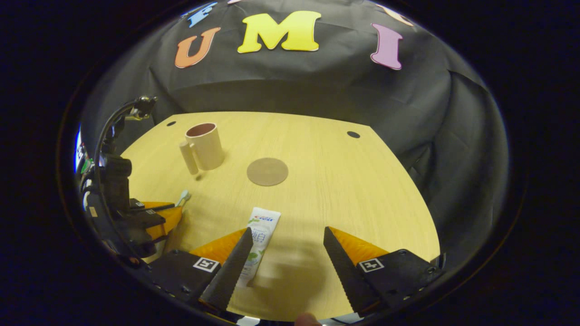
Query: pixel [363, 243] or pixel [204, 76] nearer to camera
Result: Pixel [363, 243].
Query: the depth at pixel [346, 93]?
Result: Approximately 0.52 m.
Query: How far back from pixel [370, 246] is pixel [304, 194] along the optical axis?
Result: Approximately 0.19 m.
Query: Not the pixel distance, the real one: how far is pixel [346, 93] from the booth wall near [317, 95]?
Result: Approximately 0.12 m.
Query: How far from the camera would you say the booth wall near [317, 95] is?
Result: Approximately 0.54 m.
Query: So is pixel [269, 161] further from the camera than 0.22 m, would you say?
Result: Yes.
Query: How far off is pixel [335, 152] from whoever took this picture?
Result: Approximately 0.41 m.
